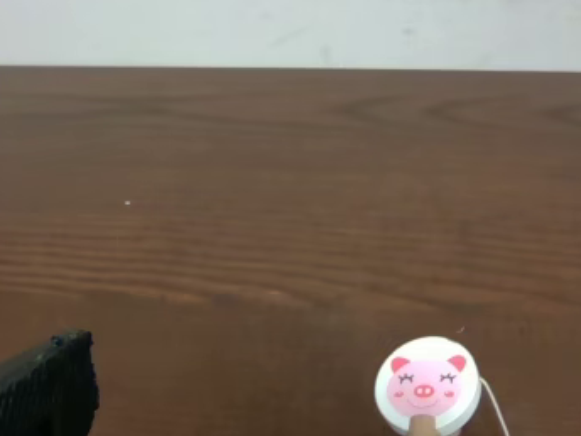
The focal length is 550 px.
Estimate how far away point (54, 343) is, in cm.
8.5
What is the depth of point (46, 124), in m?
0.507
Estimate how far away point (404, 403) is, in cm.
24.9
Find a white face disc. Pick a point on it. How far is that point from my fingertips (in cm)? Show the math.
Where the fingertips would meet: pixel (345, 361), depth ~ 9.5 cm
White face disc: pixel (426, 377), depth ~ 25.6 cm
Ahead = object depth - fingertip depth = 25.6 - 9.5 = 16.1 cm
Right of the fingertips ~ 3.6 cm
Down from the fingertips ~ 6.5 cm
Straight-line distance = sqrt(ahead**2 + right**2 + down**2) = sqrt(16.1**2 + 3.6**2 + 6.5**2) = 17.7 cm
